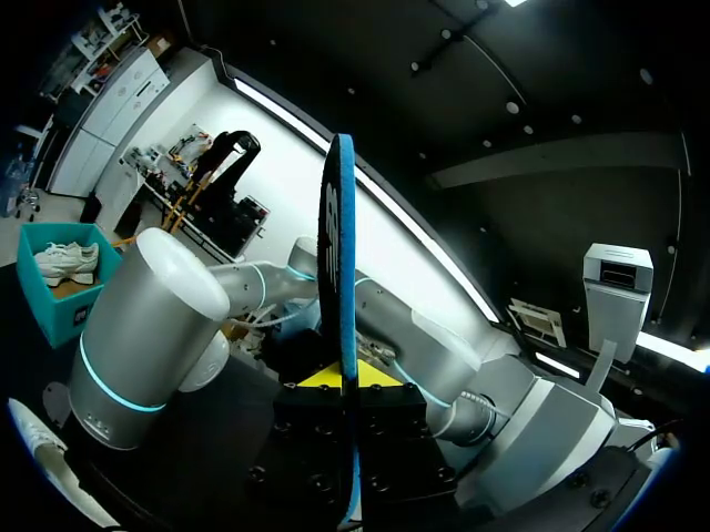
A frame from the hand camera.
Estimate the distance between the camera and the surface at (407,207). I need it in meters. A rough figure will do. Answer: 3.0
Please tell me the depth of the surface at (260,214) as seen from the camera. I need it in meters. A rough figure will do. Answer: 2.6
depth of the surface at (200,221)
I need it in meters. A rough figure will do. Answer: 2.2
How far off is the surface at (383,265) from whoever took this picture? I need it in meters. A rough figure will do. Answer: 3.4
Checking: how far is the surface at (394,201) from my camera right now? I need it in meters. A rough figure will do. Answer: 3.0
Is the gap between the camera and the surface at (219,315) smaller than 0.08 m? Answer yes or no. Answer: No.
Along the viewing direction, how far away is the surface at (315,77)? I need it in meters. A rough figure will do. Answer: 2.3
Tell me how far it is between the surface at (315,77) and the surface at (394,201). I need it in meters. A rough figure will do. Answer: 2.1
